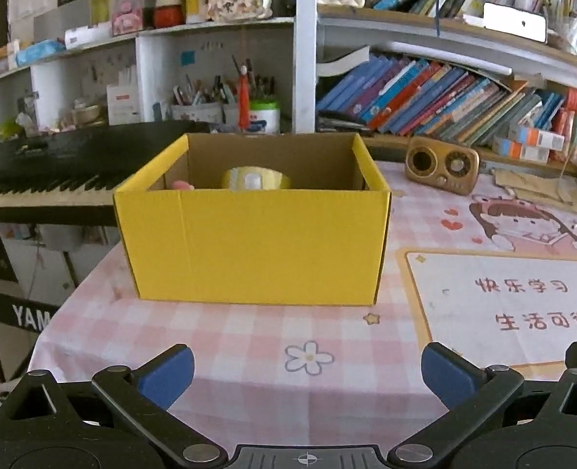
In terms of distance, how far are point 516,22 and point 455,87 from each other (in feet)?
0.74

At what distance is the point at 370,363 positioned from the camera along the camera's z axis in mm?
275

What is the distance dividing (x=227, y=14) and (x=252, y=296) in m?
0.60

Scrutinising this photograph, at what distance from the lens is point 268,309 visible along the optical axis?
1.097 ft

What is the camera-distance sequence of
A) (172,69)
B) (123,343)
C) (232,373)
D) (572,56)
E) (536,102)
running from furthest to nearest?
(172,69) > (536,102) > (572,56) > (123,343) > (232,373)

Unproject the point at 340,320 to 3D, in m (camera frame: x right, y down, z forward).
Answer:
(0.047, 0.077, 0.321)

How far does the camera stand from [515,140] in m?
0.71

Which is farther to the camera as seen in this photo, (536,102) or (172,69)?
(172,69)

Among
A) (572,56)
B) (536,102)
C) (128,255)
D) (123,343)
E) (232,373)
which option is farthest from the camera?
(536,102)

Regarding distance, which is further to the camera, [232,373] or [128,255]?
[128,255]

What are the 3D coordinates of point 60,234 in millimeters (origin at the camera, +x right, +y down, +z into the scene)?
(-749, -12, 1024)

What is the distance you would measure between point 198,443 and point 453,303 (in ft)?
1.09

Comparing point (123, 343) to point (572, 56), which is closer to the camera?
point (123, 343)

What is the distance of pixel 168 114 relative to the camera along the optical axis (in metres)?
0.92

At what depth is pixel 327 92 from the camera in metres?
0.79

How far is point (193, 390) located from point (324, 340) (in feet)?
0.39

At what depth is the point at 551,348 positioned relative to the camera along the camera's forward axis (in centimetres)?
27.1

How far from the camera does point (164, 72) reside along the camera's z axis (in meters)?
0.90

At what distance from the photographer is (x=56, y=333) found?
29.6 cm

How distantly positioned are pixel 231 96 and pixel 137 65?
264 mm

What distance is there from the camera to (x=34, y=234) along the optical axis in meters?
1.08

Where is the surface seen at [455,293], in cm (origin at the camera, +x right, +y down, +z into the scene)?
(17.5, 6.1, 35.1)

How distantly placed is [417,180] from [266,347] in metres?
0.47
